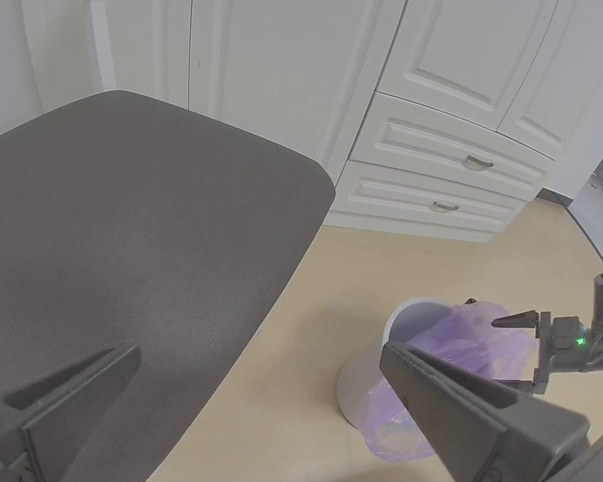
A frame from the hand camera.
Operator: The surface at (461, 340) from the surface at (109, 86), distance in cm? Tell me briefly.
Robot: The distance is about 71.3 cm.
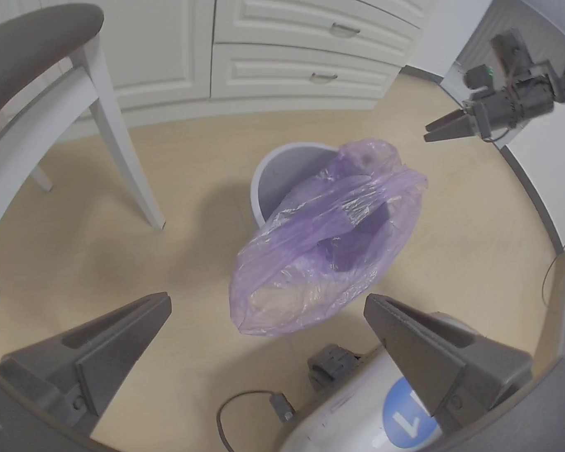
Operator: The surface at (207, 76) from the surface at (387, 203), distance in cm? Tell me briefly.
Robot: The distance is about 55.9 cm.
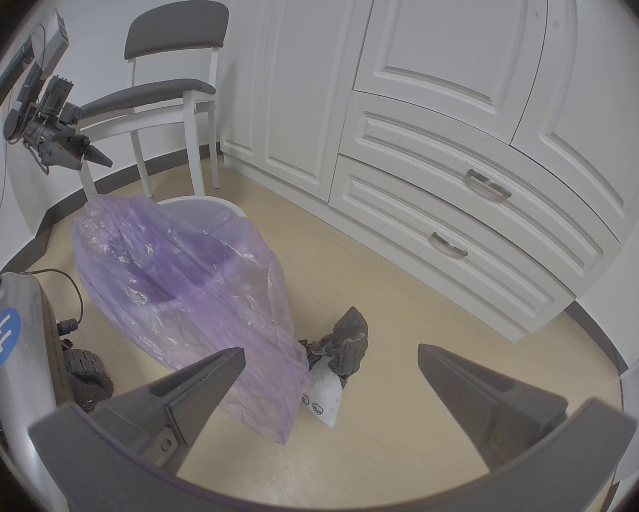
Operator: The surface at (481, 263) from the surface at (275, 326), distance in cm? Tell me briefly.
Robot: The distance is about 51.3 cm.
